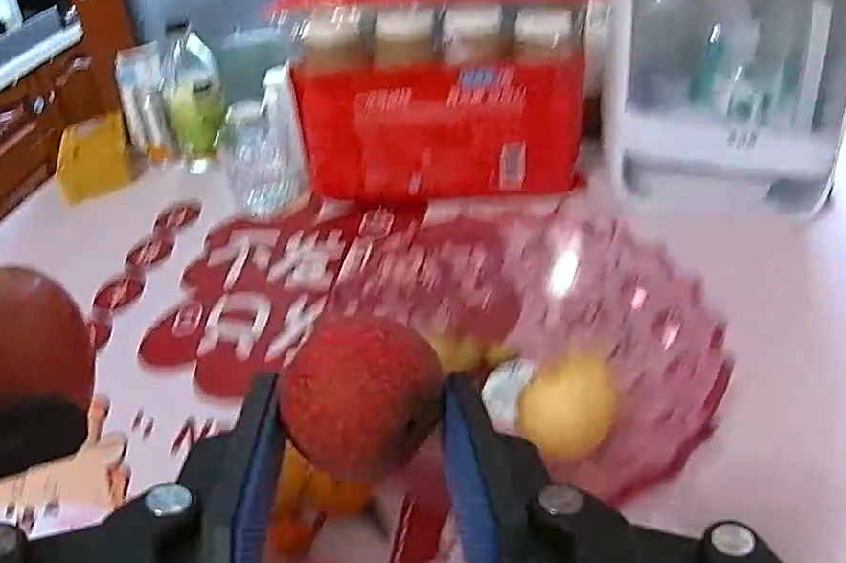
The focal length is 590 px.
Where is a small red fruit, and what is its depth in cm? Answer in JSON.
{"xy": [361, 387], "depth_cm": 10.6}
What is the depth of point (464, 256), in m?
0.47
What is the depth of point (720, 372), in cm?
30.5
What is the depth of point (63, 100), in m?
1.70
